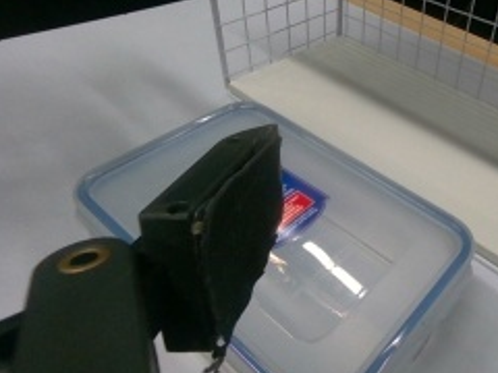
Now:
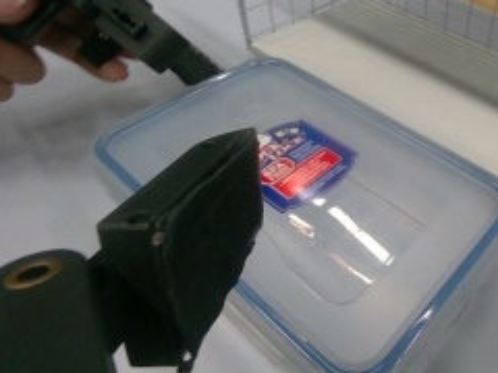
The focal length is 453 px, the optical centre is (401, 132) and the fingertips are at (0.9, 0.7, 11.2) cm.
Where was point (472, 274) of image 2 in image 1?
[437, 304]
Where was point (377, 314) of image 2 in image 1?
[346, 348]
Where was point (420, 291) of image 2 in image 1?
[388, 322]
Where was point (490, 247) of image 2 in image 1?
[452, 281]
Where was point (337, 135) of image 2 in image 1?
[309, 179]
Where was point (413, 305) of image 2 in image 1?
[381, 337]
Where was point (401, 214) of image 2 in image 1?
[371, 251]
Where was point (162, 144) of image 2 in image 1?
[145, 188]
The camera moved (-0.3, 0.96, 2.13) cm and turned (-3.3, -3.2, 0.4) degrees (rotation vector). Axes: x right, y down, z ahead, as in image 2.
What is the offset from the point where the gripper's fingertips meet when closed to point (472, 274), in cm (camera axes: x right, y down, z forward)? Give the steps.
Same point in image 1: (437, 304)
Lens distortion: small
With the camera's turn undone = (437, 304) rotated by (3.3, 3.2, -0.4) degrees = (463, 275)
Parallax in x = 463 − 472 = -9 px, too small to triangulate
Estimated depth ≈ 18.8 cm
Right of the camera = (x − centre x) × depth / focal length = (472 − 401) × 18.8 / 453 = 2.9 cm
Down from the camera = (y − centre y) × depth / focal length = (274 − 132) × 18.8 / 453 = 5.9 cm
Offset = (right, down, depth) − fingertips = (2.9, 5.9, 18.8) − (0.9, 0.7, 11.2) = (2.0, 5.2, 7.6) cm
Between the fingers? no
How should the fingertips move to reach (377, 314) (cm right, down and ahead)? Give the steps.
Same point in image 1: (346, 348)
Lens distortion: small
With the camera's turn undone = (346, 348) rotated by (3.3, 3.2, -0.4) degrees = (374, 316)
Parallax in x = 374 − 377 = -3 px, too small to triangulate
Estimated depth ≈ 16.8 cm
Right of the camera = (x − centre x) × depth / focal length = (377 − 401) × 16.8 / 453 = -0.9 cm
Down from the camera = (y − centre y) × depth / focal length = (314 − 132) × 16.8 / 453 = 6.7 cm
Offset = (right, down, depth) − fingertips = (-0.9, 6.7, 16.8) − (0.9, 0.7, 11.2) = (-1.8, 6.0, 5.6) cm
Between the fingers? no
